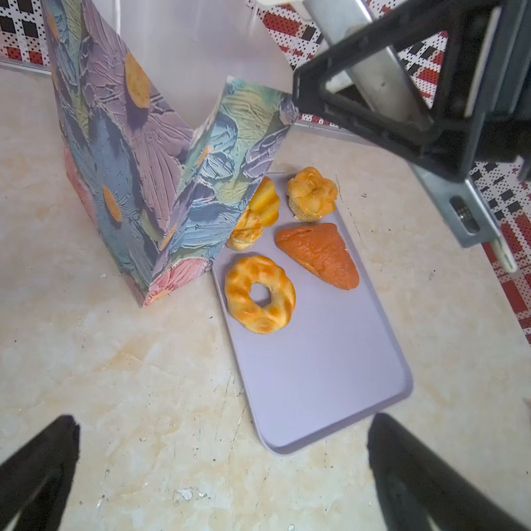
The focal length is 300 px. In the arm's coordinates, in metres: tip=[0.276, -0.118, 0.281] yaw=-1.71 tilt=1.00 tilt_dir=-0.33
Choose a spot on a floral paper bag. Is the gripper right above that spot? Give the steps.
Floral paper bag: at (141, 174)
Spot straight below the gripper: (146, 438)
Offset right in the image ≈ -0.039 m
Offset up in the image ≈ 0.153 m
Image right, in the arm's axes = (cos(yaw), sin(yaw)) = (cos(-1.71), sin(-1.71)) = (-0.139, -0.990)
Image up, in the arm's axes = (-sin(yaw), cos(yaw)) = (0.990, -0.139)
Move = offset right × image right + offset up × image up = -0.039 × (-0.139, -0.990) + 0.153 × (0.990, -0.139) = (0.157, 0.017) m
Target = tip + move = (0.276, -0.118) + (0.157, 0.017) = (0.433, -0.101) m
Length of the move = √(0.157² + 0.017²) = 0.158 m
Lined up (within 0.02 m)? 0.158 ≥ 0.02, so no
